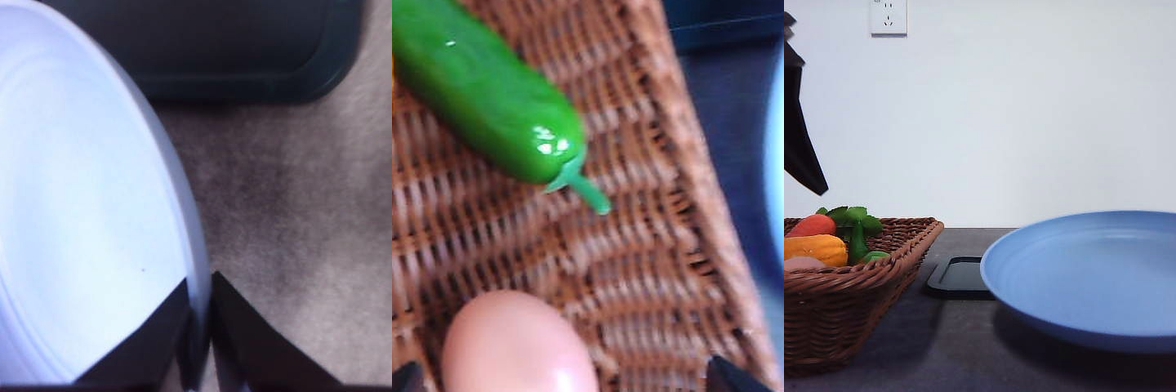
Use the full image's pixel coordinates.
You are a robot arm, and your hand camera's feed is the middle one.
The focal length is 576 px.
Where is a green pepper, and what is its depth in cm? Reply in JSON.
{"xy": [475, 64], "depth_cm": 17.7}
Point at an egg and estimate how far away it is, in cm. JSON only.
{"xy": [521, 383], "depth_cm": 15.7}
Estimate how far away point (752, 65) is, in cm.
28.9
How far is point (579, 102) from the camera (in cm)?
20.1
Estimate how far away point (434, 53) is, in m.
0.175
